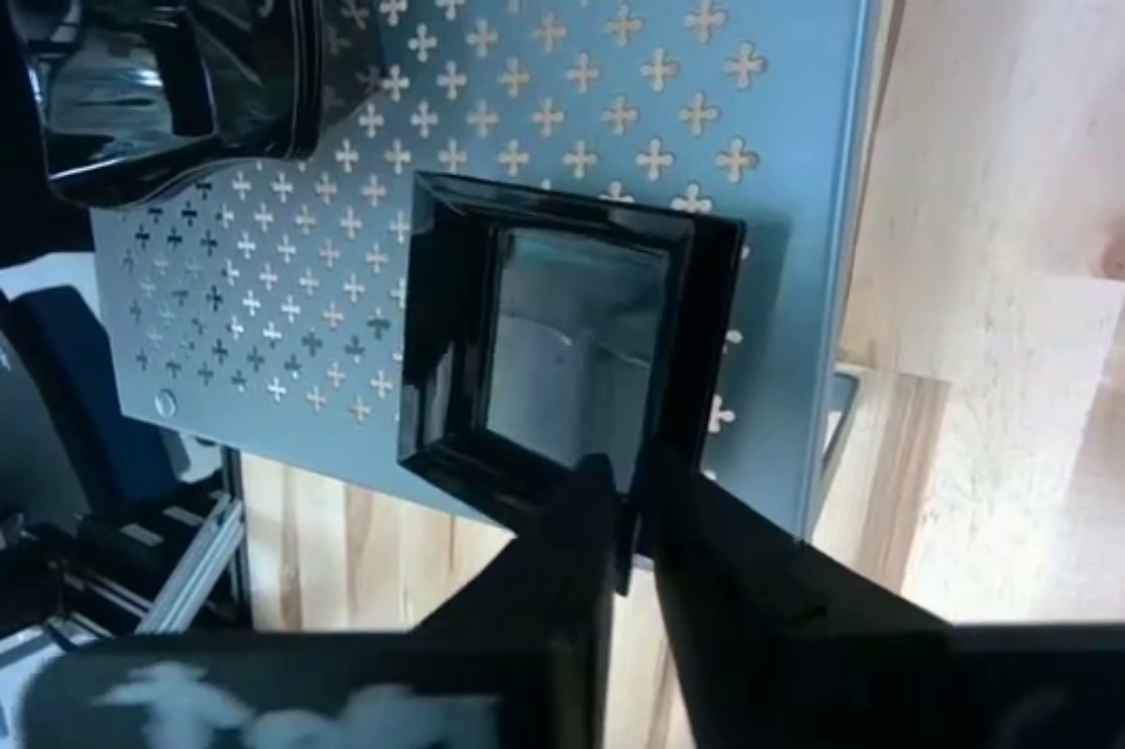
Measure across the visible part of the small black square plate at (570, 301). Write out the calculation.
Actual size ~ 6.7 cm
Edge pixels: (407, 340), (714, 389)
Size in pixels = sqrt((714 - 407)**2 + (389 - 340)**2) = 311 px
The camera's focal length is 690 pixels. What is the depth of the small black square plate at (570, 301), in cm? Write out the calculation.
Distance from the camera = focal length * actual size / size in pixels = 690 * 6.7 / 311 = 14.9 cm
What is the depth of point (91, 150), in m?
0.154
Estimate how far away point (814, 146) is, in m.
0.117
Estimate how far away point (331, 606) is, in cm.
45.8
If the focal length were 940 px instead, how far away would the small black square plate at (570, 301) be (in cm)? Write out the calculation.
Distance from the camera = focal length * actual size / size in pixels = 940 * 6.7 / 311 = 20.3 cm
